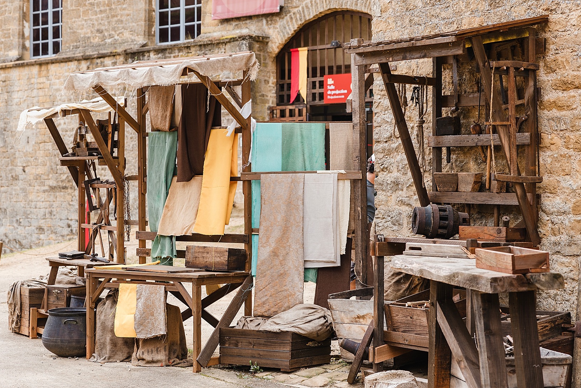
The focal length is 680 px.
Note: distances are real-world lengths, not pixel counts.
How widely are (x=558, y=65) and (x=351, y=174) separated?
6.00ft

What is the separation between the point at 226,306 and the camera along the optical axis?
8.80 meters

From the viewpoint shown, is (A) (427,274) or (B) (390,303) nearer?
(A) (427,274)

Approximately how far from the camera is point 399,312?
482 cm

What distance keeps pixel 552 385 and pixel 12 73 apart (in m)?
17.2

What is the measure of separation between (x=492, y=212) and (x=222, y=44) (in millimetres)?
9977

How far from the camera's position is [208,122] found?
645 centimetres

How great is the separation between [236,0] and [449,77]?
9.54 meters

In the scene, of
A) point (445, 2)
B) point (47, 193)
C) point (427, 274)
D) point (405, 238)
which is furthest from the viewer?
point (47, 193)

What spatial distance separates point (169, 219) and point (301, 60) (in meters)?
7.98

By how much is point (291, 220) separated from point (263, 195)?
1.11 ft

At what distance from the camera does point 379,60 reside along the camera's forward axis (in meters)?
5.29

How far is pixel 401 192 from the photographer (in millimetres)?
6010

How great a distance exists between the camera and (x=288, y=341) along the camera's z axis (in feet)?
17.7

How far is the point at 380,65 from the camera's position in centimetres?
547

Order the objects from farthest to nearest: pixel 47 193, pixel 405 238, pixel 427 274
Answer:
pixel 47 193 > pixel 405 238 > pixel 427 274

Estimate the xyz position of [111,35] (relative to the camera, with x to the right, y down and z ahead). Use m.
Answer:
(-4.34, -3.85, 16.51)

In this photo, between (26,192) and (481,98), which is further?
(26,192)

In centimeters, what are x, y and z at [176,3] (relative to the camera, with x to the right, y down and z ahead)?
(-269, -449, 1605)

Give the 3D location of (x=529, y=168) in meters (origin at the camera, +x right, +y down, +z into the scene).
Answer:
(1.74, -0.19, 4.98)

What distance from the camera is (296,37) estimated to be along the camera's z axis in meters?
14.0

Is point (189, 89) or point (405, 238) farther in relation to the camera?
point (189, 89)

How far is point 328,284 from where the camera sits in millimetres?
5859
